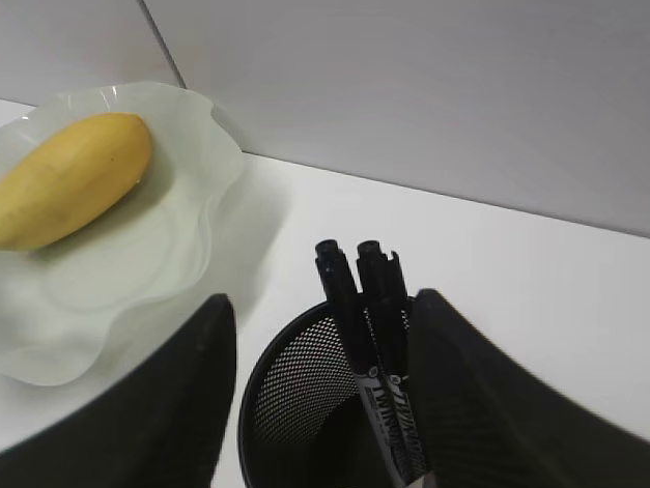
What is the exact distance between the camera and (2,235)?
0.313 m

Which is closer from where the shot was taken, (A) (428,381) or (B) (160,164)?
(A) (428,381)

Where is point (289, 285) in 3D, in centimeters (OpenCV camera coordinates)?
(-2.1, 2.5, 30.3)

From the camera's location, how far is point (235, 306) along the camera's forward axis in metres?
0.300

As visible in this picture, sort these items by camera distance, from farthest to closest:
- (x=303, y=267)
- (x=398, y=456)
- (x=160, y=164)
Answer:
(x=160, y=164)
(x=303, y=267)
(x=398, y=456)

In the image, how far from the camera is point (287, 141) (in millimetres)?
352

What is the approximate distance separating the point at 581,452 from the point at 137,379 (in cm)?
6.5

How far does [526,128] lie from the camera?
25.9 centimetres

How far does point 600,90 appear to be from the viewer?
22.5 cm

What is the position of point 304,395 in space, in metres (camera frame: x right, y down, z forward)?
(-0.008, 0.058, 0.200)

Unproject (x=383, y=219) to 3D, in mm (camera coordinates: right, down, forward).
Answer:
(37, -16, 321)

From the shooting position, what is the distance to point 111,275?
0.334 metres

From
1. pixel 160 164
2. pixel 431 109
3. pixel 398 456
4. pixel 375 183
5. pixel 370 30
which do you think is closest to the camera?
pixel 398 456

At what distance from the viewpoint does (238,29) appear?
0.287m

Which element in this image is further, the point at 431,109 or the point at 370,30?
the point at 431,109

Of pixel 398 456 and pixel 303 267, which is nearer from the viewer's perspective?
pixel 398 456

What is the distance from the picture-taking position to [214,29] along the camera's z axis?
11.64 inches

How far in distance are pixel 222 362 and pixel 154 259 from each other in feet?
0.807

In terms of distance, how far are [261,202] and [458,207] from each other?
0.131m

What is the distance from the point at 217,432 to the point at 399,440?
0.223 ft

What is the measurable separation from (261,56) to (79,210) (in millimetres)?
154

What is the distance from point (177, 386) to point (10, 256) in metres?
0.329

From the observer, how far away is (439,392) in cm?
9.8
